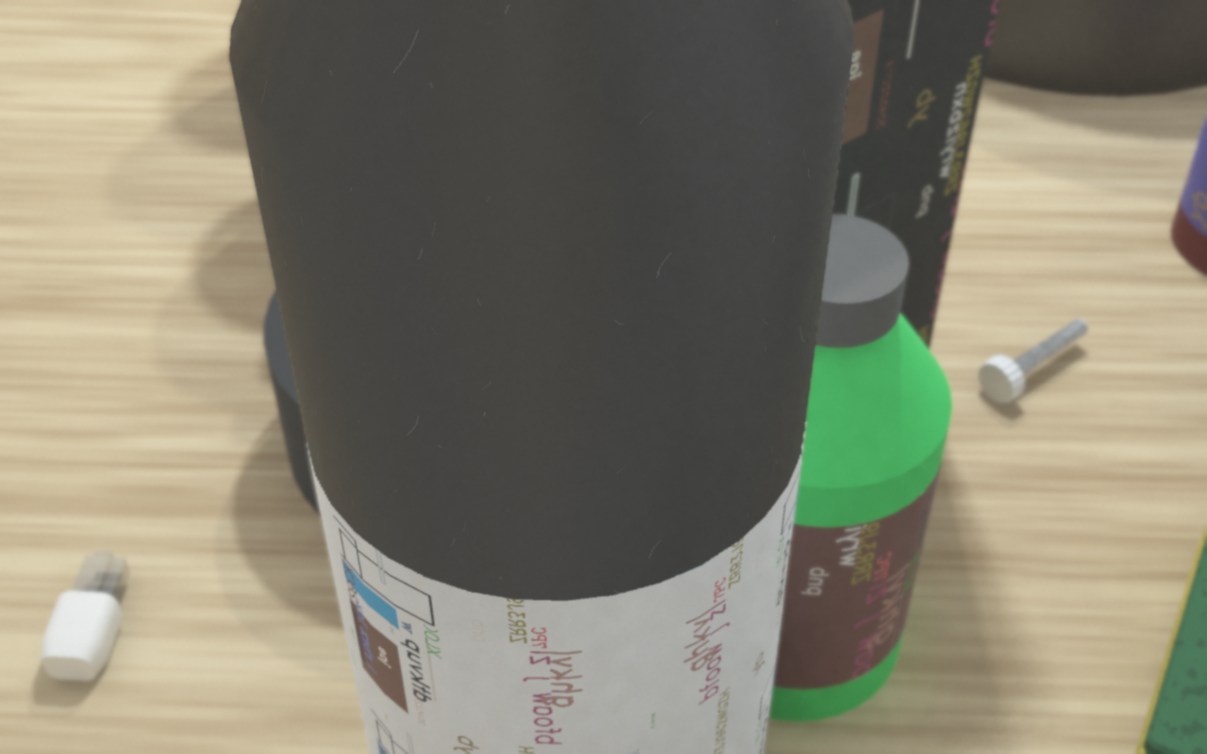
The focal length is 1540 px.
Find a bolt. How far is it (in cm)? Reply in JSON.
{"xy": [1011, 373], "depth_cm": 48.0}
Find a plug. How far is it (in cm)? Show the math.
Position in the image: (86, 619)
Edges: (64, 678), (111, 552)
Span in pixels = √((111 - 64)² + (678 - 552)²) = 134 px
Physical span ≈ 3.7 cm
Distance = focal length · physical span / span in pixels = 1540 · 3.7 / 134 = 42.5 cm
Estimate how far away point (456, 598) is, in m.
0.24
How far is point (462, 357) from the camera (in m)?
0.21
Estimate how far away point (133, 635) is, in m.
0.43
